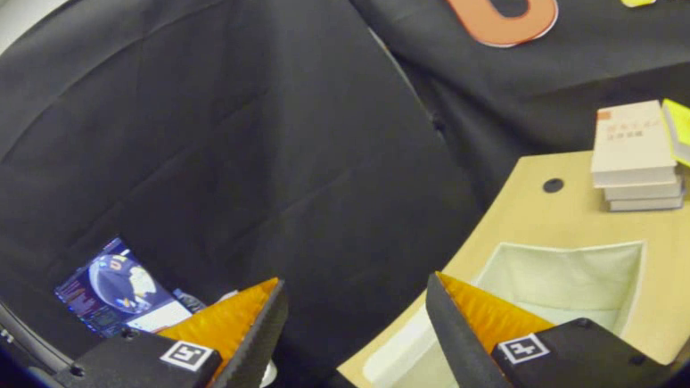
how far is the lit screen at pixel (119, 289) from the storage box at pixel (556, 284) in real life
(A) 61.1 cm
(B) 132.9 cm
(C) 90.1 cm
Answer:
C
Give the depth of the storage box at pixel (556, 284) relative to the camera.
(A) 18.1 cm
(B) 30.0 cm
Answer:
B
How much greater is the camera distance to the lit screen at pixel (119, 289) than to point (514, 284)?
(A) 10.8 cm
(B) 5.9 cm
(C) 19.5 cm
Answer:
C
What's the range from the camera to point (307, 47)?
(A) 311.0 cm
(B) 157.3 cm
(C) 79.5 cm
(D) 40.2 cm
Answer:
C
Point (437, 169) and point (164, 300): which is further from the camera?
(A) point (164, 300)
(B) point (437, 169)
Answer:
B
